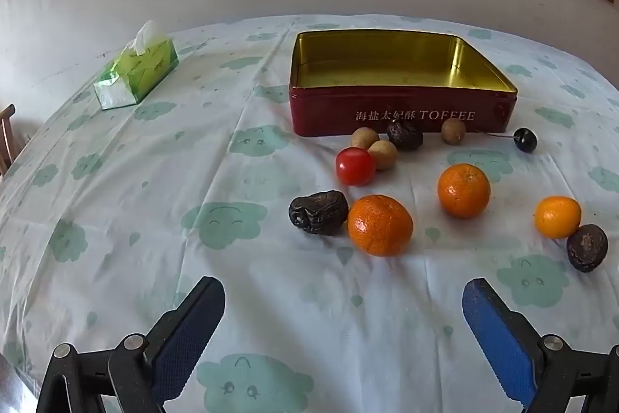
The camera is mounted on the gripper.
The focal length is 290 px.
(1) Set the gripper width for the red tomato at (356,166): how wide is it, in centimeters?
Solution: Approx. 3 centimeters
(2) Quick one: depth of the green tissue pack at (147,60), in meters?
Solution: Approx. 0.34 meters
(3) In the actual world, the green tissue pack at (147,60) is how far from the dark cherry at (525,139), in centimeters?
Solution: Approx. 52 centimeters
